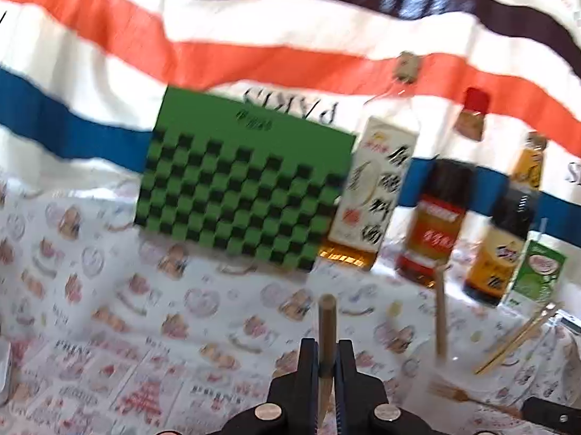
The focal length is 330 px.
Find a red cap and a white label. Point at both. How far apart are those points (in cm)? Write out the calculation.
Red cap: pixel (477, 100), depth ≈ 32.6 cm
White label: pixel (383, 153), depth ≈ 32.1 cm
Offset across the image ≈ 15.1 cm
Depth offset = 32.6 - 32.1 = 0.5 cm
Straight-line distance = √(offset across the image² + depth offset²) = √(15.1² + 0.5²) = 15.1 cm
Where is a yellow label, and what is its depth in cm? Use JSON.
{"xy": [495, 263], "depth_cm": 37.5}
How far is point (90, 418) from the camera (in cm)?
19.9
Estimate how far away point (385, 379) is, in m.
0.379
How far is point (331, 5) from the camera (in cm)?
27.5
